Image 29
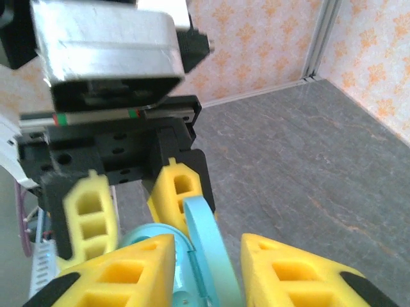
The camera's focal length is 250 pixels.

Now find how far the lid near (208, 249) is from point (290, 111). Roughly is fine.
27 inches
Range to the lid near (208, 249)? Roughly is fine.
4 inches
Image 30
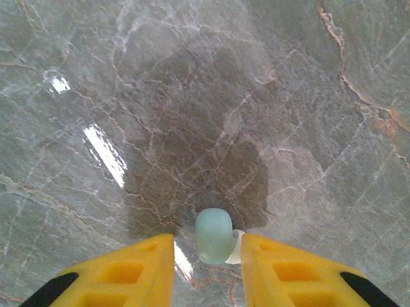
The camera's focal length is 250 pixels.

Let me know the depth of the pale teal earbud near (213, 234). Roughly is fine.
4 inches
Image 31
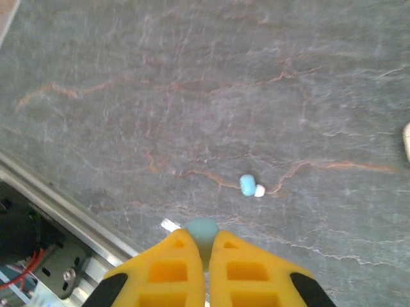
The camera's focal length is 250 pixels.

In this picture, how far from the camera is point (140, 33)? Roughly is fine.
13 inches
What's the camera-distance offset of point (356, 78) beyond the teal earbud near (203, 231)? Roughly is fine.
6 inches
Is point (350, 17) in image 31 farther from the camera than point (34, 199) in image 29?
no
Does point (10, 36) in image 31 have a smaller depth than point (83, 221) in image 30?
no
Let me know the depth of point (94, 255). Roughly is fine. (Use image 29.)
4 inches
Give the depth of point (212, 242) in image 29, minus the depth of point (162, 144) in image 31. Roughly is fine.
-8 inches
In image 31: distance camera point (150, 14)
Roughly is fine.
13 inches
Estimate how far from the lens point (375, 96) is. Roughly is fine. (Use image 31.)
9 inches
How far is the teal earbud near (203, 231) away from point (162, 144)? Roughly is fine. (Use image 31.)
9 inches
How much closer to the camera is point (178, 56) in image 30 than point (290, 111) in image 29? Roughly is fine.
25 inches
